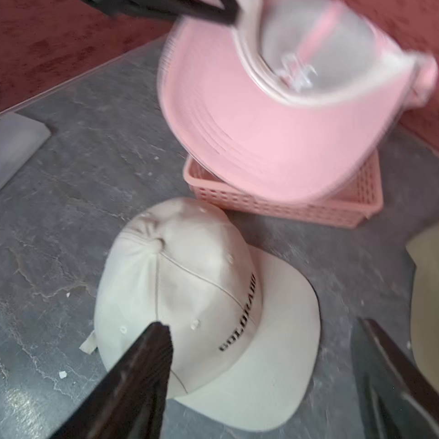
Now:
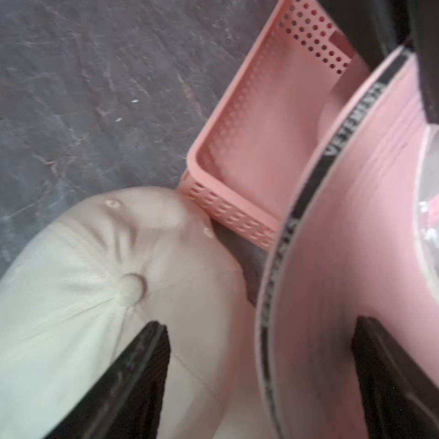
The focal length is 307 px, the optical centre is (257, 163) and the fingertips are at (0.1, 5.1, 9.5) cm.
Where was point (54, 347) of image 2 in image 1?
[129, 281]
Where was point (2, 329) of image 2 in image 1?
[107, 284]
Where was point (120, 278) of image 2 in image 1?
[150, 242]
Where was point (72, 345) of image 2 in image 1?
[136, 278]
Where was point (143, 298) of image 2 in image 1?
[164, 248]
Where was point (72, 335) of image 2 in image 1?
[135, 275]
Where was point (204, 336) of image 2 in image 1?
[207, 261]
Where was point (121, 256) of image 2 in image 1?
[150, 233]
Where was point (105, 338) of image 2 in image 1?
[150, 271]
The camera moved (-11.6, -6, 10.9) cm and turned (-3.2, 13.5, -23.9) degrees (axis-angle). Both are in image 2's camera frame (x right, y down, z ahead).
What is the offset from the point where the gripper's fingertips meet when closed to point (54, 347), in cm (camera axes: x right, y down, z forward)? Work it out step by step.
Match in image 1: (129, 281)
Lens distortion: small
Corrected for the turn = (129, 281) rotated by (3.2, -13.5, 23.9) degrees = (-4, 193)
Shift in y = 193 − 347 = -154 px
Pixels from centre = 193 − 163 = 30 px
Depth = (focal length × move down − pixels from centre × move ahead) / shift = (307 × (-6) − 30 × 10.9) / (-154) = (-1842 − 327) / (-154) = -2169 / (-154) = 14.1 cm
Right of the camera ≈ -9.4 cm
Down from the camera ≈ 7.9 cm
Offset = (right, down, depth) − fingertips = (-9.4, 7.9, 14.1) − (0.1, 5.1, 9.5) = (-9.5, 2.8, 4.6) cm
Would the fingertips close on that exact spot? no
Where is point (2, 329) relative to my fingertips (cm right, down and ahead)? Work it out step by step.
Match in image 1: (107, 284)
Lens distortion: small
Corrected for the turn = (107, 284) rotated by (3.2, -13.5, 23.9) degrees = (-33, 186)
Shift in y = 186 − 329 = -143 px
Pixels from centre = 186 − 163 = 23 px
Depth = (focal length × move down − pixels from centre × move ahead) / shift = (307 × (-6) − 23 × 10.9) / (-143) = (-1842 − 250.7) / (-143) = -2092.7 / (-143) = 14.6 cm
Right of the camera ≈ -12.2 cm
Down from the camera ≈ 7.4 cm
Offset = (right, down, depth) − fingertips = (-12.2, 7.4, 14.6) − (0.1, 5.1, 9.5) = (-12.3, 2.3, 5.1) cm
Would the fingertips close on that exact spot? no
